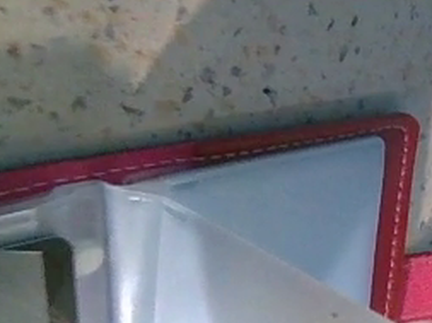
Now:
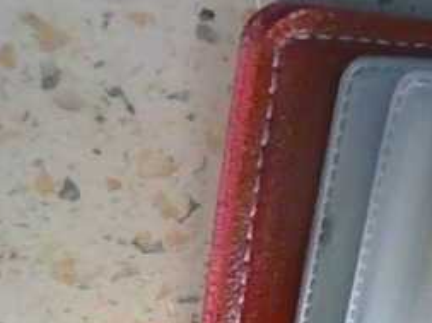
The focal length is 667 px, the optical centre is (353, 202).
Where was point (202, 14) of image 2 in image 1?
out of view
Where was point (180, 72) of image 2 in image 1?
out of view
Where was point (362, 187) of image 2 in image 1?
out of view
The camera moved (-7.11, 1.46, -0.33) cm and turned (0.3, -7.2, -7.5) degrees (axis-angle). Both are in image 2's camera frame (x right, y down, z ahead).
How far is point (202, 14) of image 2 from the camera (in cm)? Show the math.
In image 1: out of view, so can't triangulate
Depth by eye ≈ 7.1 cm
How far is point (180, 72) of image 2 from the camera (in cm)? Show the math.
In image 1: out of view, so can't triangulate
Depth by eye ≈ 7.2 cm
